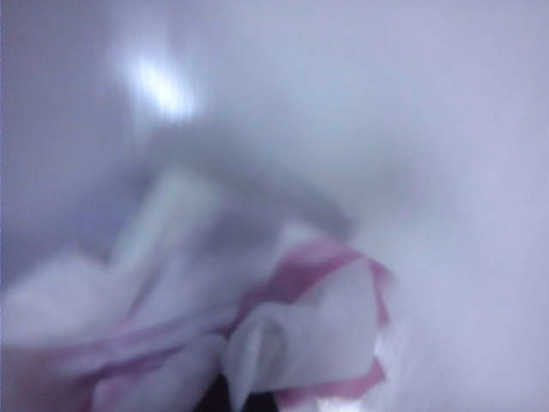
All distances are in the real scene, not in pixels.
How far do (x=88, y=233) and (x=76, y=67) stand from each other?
0.043 meters

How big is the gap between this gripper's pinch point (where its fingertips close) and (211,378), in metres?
0.012

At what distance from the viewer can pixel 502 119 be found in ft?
0.355

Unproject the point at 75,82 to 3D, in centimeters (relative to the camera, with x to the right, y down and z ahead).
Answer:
(-5.2, -3.1, 9.8)

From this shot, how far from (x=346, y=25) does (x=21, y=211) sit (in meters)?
0.098

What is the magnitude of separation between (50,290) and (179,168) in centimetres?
4.8

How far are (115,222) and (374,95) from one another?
0.077 m

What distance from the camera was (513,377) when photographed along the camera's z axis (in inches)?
5.04

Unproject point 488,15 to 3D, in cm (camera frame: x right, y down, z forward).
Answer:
(5.4, -5.0, 10.2)

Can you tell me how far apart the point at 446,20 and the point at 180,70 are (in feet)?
0.229

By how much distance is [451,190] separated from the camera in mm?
112

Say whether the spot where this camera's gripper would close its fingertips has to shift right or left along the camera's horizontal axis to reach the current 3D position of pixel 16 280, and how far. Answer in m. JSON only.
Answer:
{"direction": "left", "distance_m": 0.062}

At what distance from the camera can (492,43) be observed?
103 mm

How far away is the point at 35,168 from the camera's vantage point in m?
0.101

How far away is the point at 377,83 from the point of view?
10.3cm

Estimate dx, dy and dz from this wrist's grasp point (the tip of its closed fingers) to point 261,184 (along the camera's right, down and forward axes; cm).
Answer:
(0.3, -4.4, 1.3)

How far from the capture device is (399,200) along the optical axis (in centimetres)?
11.2

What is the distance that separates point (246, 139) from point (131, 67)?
0.110ft

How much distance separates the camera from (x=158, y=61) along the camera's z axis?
98mm

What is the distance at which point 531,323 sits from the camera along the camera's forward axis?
0.123 metres

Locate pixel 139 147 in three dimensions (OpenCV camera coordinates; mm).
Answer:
(-37, -16, 103)
